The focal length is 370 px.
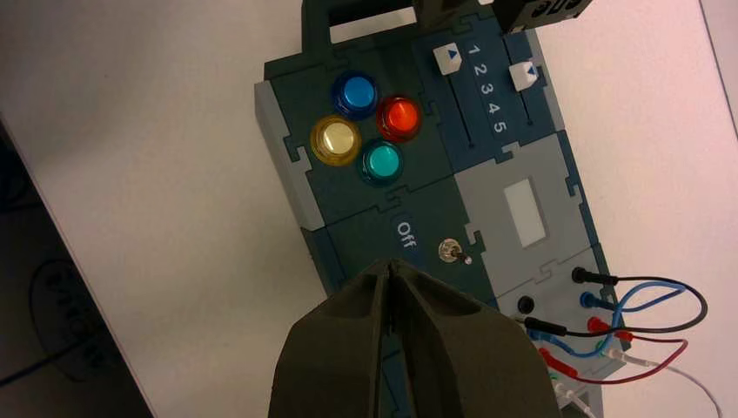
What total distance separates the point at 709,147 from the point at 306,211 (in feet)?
1.734

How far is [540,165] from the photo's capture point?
0.950ft

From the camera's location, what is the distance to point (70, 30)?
0.278 meters

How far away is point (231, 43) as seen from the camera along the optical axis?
12.12 inches

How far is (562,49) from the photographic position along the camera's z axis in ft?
1.315

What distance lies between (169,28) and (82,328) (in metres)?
0.430

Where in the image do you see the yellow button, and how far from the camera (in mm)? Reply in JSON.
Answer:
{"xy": [336, 140], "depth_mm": 235}

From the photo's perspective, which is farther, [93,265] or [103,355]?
[103,355]

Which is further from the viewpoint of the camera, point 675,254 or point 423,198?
point 675,254

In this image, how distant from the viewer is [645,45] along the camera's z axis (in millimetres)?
433

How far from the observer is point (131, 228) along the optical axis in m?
0.289

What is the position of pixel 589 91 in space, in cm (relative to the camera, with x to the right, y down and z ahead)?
(25.3, -13.4, 41.1)

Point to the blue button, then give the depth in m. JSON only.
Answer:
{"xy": [355, 93], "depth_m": 0.238}

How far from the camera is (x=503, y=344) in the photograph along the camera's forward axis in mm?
73

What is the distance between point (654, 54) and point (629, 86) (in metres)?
0.057

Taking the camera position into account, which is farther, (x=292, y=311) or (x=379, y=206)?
(x=292, y=311)

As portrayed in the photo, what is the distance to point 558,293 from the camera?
0.294m

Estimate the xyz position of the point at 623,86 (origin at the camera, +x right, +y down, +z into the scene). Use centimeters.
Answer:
(30.1, -14.4, 42.5)

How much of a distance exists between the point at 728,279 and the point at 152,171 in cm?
67.2
